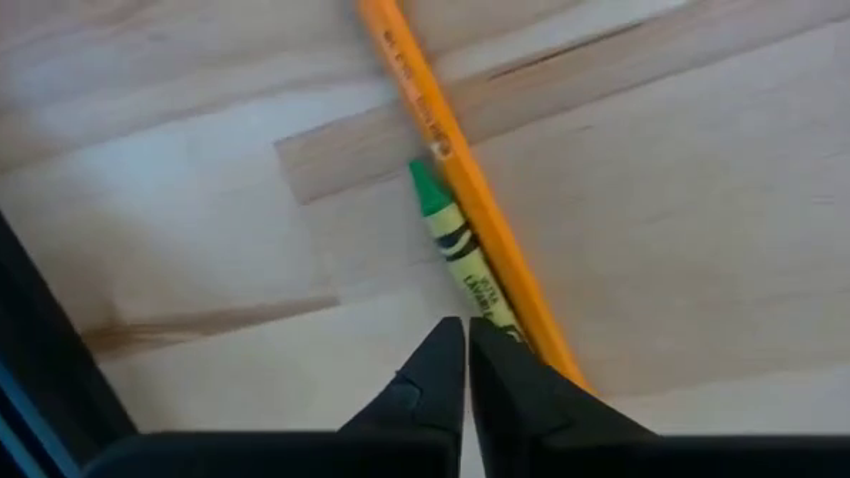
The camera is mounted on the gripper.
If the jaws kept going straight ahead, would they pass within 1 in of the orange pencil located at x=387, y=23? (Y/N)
N
